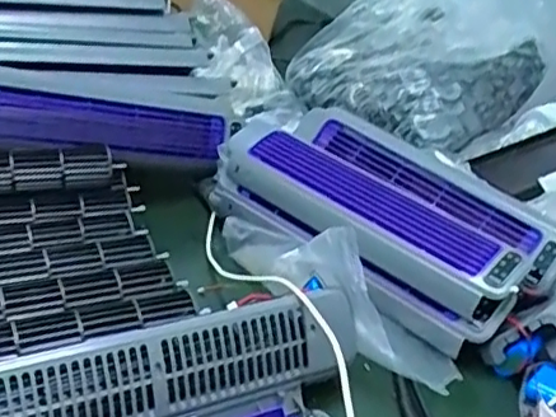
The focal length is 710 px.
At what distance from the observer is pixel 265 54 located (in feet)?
2.903

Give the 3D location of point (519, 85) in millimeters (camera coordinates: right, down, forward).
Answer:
(282, -143, 838)

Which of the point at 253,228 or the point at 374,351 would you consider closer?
the point at 374,351

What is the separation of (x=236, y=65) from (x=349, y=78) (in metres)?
0.139

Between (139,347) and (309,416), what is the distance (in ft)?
0.431

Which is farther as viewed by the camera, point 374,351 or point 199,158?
point 199,158

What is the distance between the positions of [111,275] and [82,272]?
0.026 m

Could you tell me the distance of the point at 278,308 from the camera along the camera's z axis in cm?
48.9

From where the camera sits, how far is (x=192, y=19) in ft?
2.721

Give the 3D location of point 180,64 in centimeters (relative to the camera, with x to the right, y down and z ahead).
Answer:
(-10.6, -15.6, 76.8)

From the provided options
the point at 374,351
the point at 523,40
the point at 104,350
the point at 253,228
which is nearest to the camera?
the point at 104,350

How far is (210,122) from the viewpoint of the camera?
0.730 metres

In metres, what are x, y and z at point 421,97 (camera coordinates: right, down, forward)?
(0.156, -0.121, 0.777)

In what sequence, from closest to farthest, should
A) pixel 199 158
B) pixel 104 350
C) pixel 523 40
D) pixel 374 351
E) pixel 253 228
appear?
pixel 104 350 < pixel 374 351 < pixel 253 228 < pixel 199 158 < pixel 523 40

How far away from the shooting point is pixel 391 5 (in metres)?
0.815

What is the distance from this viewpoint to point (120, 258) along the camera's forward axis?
600 millimetres

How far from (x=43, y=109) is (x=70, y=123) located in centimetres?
2.6

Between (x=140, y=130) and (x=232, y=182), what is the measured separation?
4.10 inches

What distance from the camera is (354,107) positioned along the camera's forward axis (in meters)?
0.804

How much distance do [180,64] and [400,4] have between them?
0.849 feet

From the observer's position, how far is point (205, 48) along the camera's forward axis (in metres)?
0.811

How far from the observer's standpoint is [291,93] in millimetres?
858

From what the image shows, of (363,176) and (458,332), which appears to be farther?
(363,176)
